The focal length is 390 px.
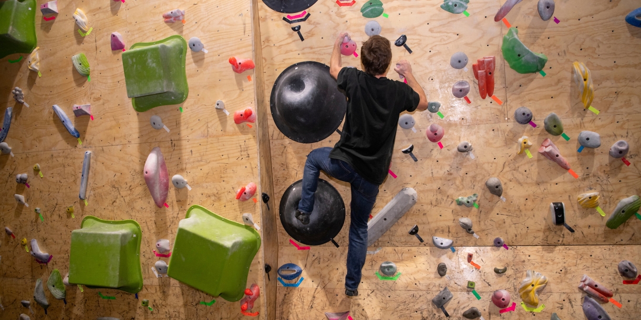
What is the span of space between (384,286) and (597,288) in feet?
5.09

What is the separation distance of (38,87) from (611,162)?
4.70m

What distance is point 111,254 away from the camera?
305 centimetres

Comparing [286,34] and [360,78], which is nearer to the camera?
[360,78]

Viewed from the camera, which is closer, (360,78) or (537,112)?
(360,78)

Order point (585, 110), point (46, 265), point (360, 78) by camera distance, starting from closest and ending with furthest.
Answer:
point (360, 78) < point (585, 110) < point (46, 265)

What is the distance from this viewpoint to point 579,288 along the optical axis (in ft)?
9.70

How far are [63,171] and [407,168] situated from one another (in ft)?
9.58

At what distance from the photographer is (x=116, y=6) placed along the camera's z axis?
3.19 meters

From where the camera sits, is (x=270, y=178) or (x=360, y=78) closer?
(x=360, y=78)

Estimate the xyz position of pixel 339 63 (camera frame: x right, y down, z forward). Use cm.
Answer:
(13, -67, 272)

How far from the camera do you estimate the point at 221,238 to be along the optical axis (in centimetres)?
279

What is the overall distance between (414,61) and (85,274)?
305cm

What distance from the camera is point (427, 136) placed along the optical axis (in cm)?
301

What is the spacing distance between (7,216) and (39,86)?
4.11 feet

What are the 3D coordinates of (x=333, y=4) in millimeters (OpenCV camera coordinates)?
(104, -1208, 3062)

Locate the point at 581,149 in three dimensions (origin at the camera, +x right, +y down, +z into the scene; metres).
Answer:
(1.93, -0.08, 2.91)

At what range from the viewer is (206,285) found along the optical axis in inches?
109

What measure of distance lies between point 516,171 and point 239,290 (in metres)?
2.26

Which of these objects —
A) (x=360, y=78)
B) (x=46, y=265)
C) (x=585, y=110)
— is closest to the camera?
(x=360, y=78)

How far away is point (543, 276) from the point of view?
2959 millimetres

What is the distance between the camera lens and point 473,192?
303cm

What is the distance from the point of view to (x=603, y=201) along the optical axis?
2.92 m
